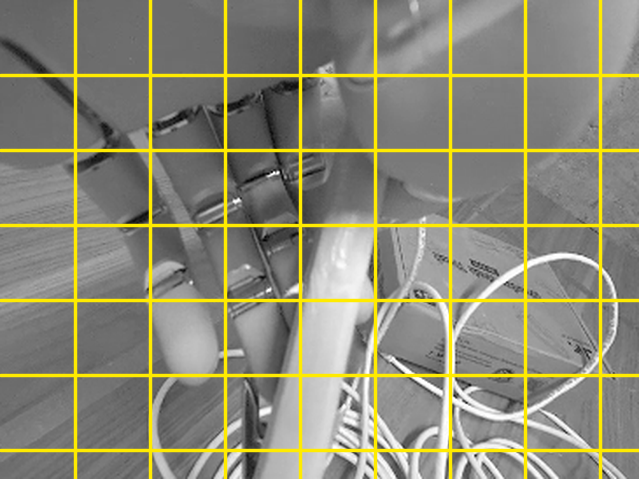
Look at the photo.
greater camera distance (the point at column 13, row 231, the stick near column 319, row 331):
The point at column 13, row 231.
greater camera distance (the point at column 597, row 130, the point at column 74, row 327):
The point at column 597, row 130.
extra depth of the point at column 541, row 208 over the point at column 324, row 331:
665 mm.
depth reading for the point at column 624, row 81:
682 mm.
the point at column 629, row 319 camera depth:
602 mm.
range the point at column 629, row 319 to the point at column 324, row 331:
671 mm.
